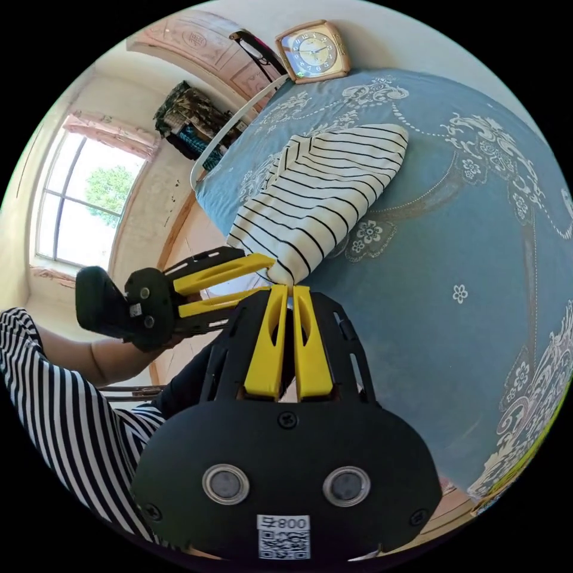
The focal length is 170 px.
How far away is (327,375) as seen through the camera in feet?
0.206

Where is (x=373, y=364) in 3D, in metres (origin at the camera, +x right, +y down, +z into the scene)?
(0.112, 0.098, 0.188)

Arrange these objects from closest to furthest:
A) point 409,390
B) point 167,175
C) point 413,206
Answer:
point 409,390, point 413,206, point 167,175

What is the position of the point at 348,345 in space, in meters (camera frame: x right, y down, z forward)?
(0.029, 0.027, 0.075)

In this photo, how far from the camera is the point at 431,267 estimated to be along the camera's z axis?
0.554 feet

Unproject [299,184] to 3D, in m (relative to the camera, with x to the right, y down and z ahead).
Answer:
(0.024, -0.211, 0.294)

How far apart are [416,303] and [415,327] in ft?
0.099

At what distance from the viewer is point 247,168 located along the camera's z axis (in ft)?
1.560

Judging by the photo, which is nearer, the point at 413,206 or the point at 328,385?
the point at 328,385

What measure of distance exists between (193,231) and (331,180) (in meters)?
2.530

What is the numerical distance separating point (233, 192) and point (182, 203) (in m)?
2.715

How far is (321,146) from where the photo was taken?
0.287m

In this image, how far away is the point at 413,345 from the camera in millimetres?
166

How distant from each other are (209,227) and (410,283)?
217.6 centimetres

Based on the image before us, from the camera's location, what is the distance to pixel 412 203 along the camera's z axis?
0.637 feet

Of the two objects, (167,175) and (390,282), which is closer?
(390,282)

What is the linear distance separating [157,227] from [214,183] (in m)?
2.679

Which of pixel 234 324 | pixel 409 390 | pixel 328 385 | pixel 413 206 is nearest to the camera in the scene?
pixel 328 385

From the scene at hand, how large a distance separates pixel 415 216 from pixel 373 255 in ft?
0.306

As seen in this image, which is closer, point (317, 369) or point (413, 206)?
point (317, 369)

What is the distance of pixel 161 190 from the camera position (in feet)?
6.356

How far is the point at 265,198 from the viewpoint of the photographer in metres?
0.324

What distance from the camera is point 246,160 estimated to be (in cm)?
49.5
